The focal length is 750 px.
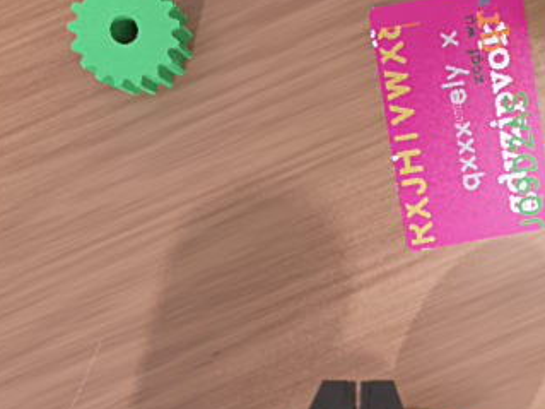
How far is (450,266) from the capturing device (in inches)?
10.53

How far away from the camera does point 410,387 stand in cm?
26.9

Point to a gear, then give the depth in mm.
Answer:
[115, 28], 265 mm

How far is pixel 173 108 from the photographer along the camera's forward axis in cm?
27.8

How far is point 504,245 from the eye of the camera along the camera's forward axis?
265mm

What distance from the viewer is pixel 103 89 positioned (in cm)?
28.1

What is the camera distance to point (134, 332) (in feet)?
0.920

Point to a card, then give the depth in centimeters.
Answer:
(462, 117), 26.6 centimeters

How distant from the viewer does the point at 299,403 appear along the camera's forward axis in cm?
27.4

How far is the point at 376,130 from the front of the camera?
0.886 ft
